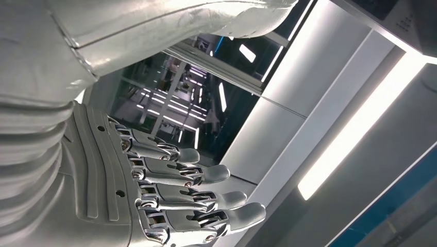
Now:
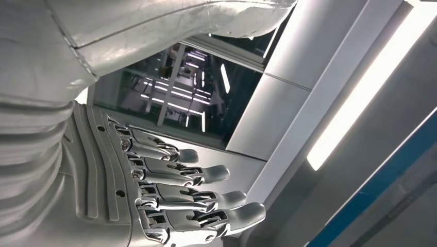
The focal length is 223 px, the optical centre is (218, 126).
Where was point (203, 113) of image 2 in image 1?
[197, 129]
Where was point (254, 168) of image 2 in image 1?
[243, 190]
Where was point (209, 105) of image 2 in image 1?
[204, 123]
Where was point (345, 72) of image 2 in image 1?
[340, 103]
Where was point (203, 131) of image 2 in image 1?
[196, 148]
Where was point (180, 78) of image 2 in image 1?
[177, 93]
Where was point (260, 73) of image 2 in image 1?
[257, 97]
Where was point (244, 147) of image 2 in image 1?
[235, 169]
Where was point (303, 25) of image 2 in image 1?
[303, 54]
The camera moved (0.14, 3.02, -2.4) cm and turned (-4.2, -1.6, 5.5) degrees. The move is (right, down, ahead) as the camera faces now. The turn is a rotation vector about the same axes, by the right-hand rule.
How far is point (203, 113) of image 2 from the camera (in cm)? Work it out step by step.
Match in image 1: (197, 129)
Lens distortion: small
With the camera's turn undone = (197, 129) rotated by (4.2, 1.6, -5.5) degrees = (203, 114)
Disparity in y = 114 − 113 = 1 px, too small to triangulate
Depth by eye ≈ 338.8 cm
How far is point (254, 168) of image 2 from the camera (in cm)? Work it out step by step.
Match in image 1: (243, 190)
Lens distortion: small
With the camera's turn undone = (243, 190) rotated by (4.2, 1.6, -5.5) degrees = (254, 170)
Disparity in y = 170 − 168 = 2 px, too small to triangulate
Depth by eye ≈ 354.5 cm
